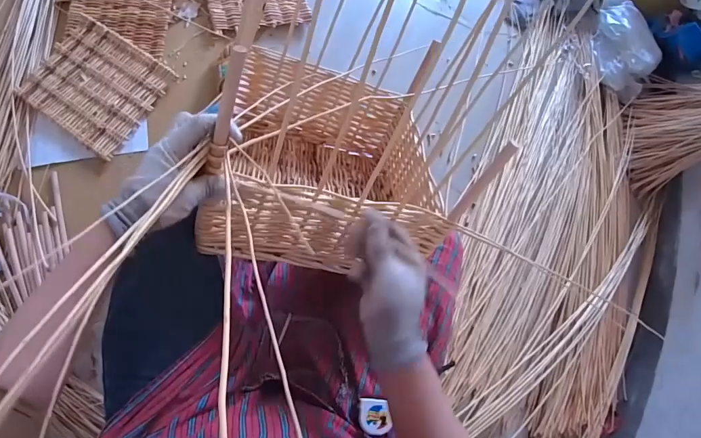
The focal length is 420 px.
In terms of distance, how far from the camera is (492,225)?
3.611ft

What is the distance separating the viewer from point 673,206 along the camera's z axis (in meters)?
1.461

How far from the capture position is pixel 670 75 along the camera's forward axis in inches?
68.56

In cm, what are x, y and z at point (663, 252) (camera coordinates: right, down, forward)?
(135.3, 12.0, 140.9)

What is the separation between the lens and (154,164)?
0.361 metres

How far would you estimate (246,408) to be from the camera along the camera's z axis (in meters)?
0.439

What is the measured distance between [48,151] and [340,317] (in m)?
0.698

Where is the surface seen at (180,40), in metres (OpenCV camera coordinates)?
(-0.390, -0.433, 0.869)

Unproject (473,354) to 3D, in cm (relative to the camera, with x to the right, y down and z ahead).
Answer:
(33.6, 35.3, 103.8)

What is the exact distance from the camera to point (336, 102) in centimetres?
69.1

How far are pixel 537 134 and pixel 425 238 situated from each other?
0.949 meters

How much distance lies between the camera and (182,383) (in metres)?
0.429

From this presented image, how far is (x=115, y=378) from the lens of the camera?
1.377 ft

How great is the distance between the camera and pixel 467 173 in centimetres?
114.7
